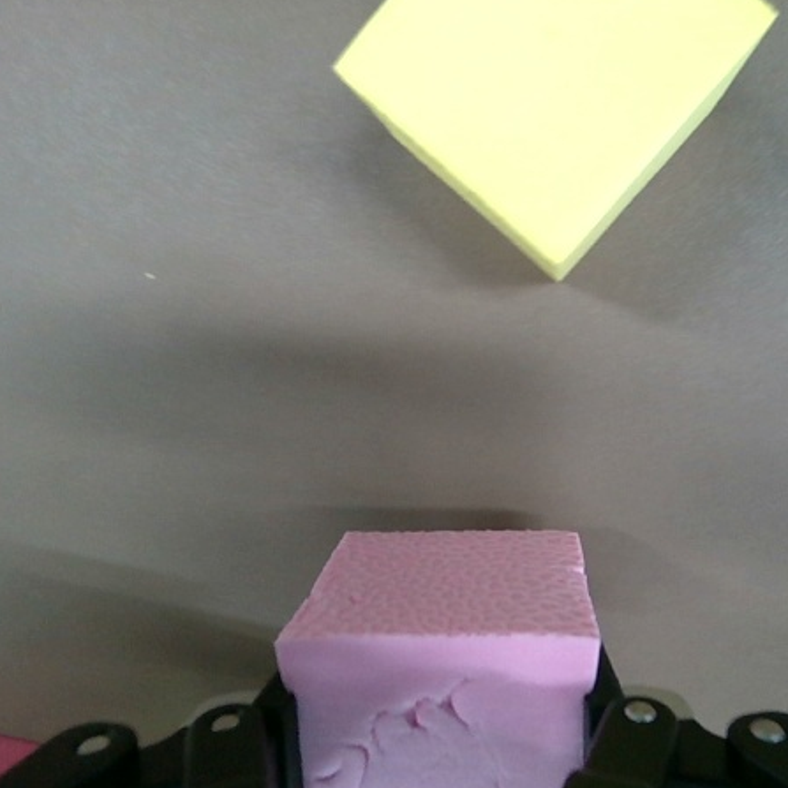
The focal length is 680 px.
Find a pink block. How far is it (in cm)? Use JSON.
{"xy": [439, 653], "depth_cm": 11.9}
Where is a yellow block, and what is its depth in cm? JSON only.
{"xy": [545, 90], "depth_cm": 13.1}
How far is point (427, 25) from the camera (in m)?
0.131
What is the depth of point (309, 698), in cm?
12.2
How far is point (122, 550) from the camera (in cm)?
21.7
